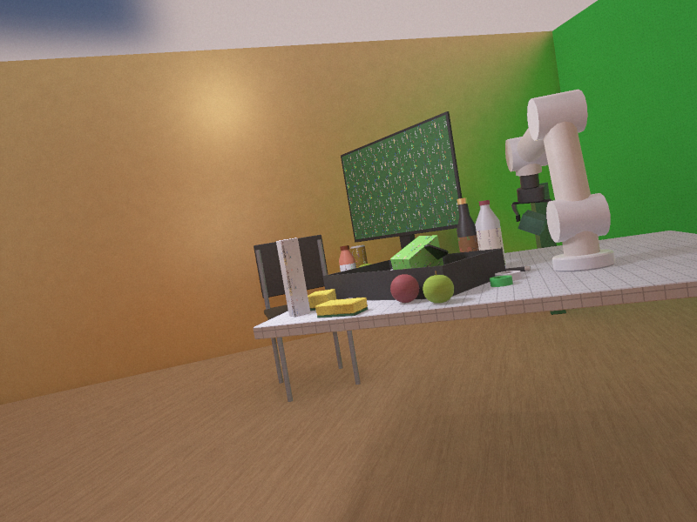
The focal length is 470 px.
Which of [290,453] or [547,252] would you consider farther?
[290,453]

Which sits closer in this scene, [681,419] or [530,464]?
[530,464]

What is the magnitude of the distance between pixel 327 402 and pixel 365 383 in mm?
290

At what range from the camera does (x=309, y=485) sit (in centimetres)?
161.2

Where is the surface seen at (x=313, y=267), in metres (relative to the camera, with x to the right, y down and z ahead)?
(-0.218, 0.040, 2.932)

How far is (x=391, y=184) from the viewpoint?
1.723 meters

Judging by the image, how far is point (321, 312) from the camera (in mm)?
1089

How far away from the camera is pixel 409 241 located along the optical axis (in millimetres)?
1711

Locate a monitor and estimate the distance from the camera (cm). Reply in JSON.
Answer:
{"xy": [404, 183], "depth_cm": 166.8}

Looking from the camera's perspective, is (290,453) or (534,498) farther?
(290,453)

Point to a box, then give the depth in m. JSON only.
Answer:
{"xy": [293, 277], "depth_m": 1.170}

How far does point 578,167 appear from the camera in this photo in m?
1.170

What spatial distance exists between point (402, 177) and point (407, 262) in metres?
0.537

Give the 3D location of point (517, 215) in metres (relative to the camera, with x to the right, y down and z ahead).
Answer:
(0.587, -0.159, 1.645)

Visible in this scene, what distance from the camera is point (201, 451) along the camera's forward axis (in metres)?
2.056

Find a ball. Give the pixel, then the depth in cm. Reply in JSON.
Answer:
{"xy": [404, 288], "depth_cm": 107.3}

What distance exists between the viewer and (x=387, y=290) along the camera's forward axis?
1193mm

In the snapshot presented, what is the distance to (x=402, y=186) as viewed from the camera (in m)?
1.678

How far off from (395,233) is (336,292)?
1.687 ft

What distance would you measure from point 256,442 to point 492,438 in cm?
98.7
